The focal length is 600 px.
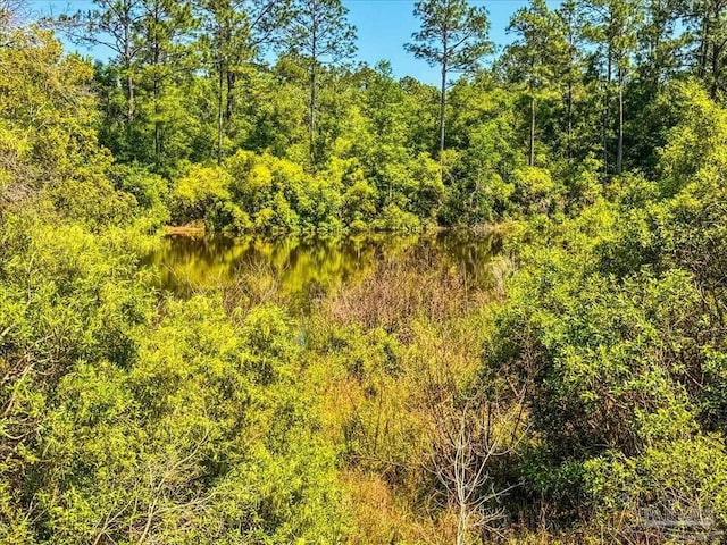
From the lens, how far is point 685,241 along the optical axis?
17.8 ft

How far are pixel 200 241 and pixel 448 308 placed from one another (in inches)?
607

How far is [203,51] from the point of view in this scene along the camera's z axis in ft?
99.8

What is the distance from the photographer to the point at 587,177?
96.3ft

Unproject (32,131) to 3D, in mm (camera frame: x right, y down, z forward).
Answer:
(-5587, -2386, 10055)

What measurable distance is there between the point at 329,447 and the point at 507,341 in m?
2.53

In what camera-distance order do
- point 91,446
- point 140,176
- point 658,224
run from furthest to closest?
point 140,176, point 658,224, point 91,446

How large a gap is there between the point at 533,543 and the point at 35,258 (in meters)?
4.82

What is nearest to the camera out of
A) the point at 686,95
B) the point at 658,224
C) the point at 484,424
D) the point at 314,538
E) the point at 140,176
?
the point at 314,538

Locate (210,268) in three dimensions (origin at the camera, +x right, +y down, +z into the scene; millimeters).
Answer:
(-4659, -121, 18172)

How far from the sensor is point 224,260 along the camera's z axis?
19953 millimetres

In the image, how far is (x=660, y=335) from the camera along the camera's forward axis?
4.88 m

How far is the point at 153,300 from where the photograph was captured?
4.84 metres

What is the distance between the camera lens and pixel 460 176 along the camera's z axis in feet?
112

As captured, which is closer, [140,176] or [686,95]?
[686,95]

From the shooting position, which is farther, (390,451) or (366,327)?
(366,327)

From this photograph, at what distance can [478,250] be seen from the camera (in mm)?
22906

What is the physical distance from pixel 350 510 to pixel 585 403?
2439 mm

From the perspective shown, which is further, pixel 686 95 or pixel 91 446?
pixel 686 95

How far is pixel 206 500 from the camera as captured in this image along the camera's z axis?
4129 millimetres

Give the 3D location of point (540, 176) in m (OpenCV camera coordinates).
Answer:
(9.60, -5.21, 32.38)

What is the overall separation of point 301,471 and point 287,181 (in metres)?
26.2

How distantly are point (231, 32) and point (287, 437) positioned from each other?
32.2 m
